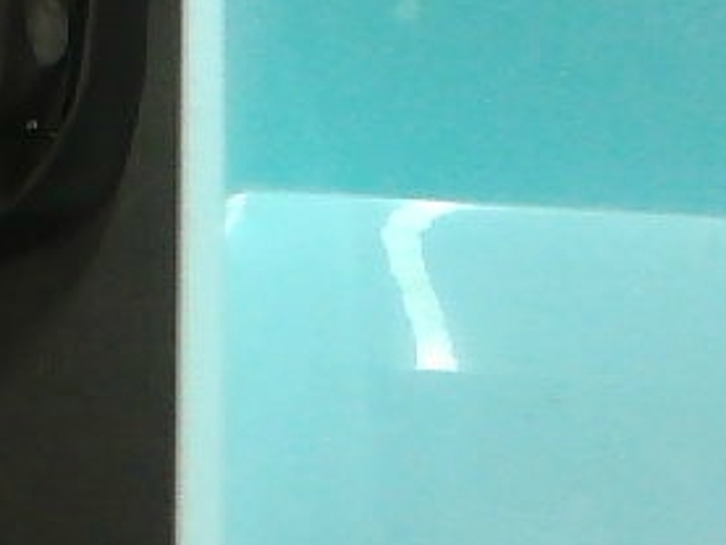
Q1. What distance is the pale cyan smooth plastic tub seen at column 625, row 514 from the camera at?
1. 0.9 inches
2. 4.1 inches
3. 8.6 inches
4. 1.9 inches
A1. 3

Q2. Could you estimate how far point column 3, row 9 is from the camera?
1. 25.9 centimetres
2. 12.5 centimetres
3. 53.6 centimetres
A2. 3

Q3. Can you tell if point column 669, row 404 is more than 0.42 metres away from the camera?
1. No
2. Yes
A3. 1

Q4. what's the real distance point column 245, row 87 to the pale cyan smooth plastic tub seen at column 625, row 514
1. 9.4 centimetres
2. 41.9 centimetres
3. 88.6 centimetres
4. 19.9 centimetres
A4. 1

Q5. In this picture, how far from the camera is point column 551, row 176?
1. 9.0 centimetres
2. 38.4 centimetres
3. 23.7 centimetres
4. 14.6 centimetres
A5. 3

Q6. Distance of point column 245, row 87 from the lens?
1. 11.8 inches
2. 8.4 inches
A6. 2

